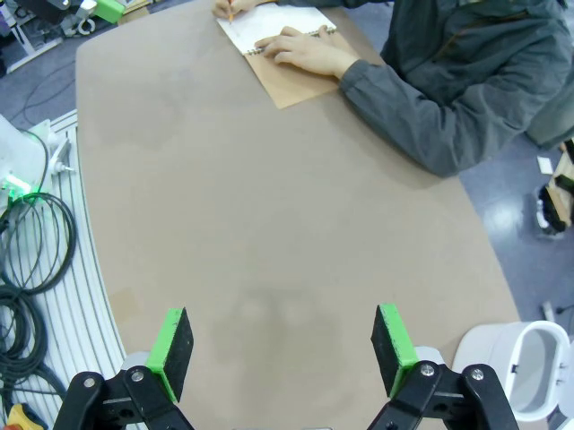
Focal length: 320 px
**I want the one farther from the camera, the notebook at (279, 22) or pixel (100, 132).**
the notebook at (279, 22)

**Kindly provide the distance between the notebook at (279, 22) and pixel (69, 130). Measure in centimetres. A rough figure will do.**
55 cm

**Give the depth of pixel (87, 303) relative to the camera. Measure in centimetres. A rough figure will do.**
54 cm

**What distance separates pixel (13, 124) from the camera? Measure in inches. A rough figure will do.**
57 in

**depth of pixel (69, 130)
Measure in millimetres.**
646 mm

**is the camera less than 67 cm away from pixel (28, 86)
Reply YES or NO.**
NO

